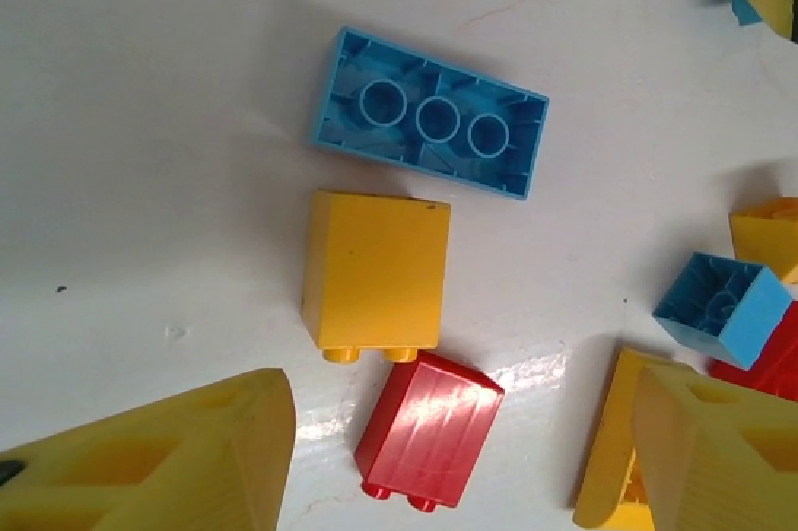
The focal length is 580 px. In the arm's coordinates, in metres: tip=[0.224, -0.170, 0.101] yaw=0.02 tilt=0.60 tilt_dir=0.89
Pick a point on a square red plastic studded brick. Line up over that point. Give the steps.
Square red plastic studded brick: at (431, 422)
Going straight down, the gripper lands at: (373, 324)
Offset right in the picture ≈ 0.021 m
Offset up in the picture ≈ -0.034 m
Picture right, in the arm's axes = (cos(yaw), sin(yaw)) = (cos(0.02), sin(0.02)) = (1.000, 0.020)
Picture up, in the arm's axes = (-sin(yaw), cos(yaw)) = (-0.020, 1.000)
Move = offset right × picture right + offset up × picture up = 0.021 × (1.000, 0.020) + (-0.034) × (-0.020, 1.000) = (0.022, -0.034) m
Goal = tip + move = (0.224, -0.170) + (0.022, -0.034) = (0.246, -0.204) m
Length of the move = √(0.022² + (-0.034)²) = 0.040 m
Already lined up (within 0.02 m)? 0.040 ≥ 0.02, so no
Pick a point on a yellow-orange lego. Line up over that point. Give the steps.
Yellow-orange lego: at (375, 257)
Going straight down, the gripper lands at: (373, 324)
Offset right in the picture ≈ 0.000 m
Offset up in the picture ≈ 0.017 m
Picture right, in the arm's axes = (cos(yaw), sin(yaw)) = (cos(0.02), sin(0.02)) = (1.000, 0.020)
Picture up, in the arm's axes = (-sin(yaw), cos(yaw)) = (-0.020, 1.000)
Move = offset right × picture right + offset up × picture up = 0.000 × (1.000, 0.020) + 0.017 × (-0.020, 1.000) = (0.000, 0.017) m
Goal = tip + move = (0.224, -0.170) + (0.000, 0.017) = (0.224, -0.153) m
Length of the move = √(0.000² + 0.017²) = 0.017 m
Already lined up (within 0.02 m)? 0.017 < 0.02, so yes
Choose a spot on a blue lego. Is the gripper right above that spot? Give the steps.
Blue lego: at (415, 111)
Going straight down, the gripper lands at: (373, 324)
Offset right in the picture ≈ 0.014 m
Offset up in the picture ≈ 0.056 m
Picture right, in the arm's axes = (cos(yaw), sin(yaw)) = (cos(0.02), sin(0.02)) = (1.000, 0.020)
Picture up, in the arm's axes = (-sin(yaw), cos(yaw)) = (-0.020, 1.000)
Move = offset right × picture right + offset up × picture up = 0.014 × (1.000, 0.020) + 0.056 × (-0.020, 1.000) = (0.013, 0.056) m
Goal = tip + move = (0.224, -0.170) + (0.013, 0.056) = (0.237, -0.114) m
Length of the move = √(0.013² + 0.056²) = 0.057 m
Lined up (within 0.02 m)? 0.057 ≥ 0.02, so no
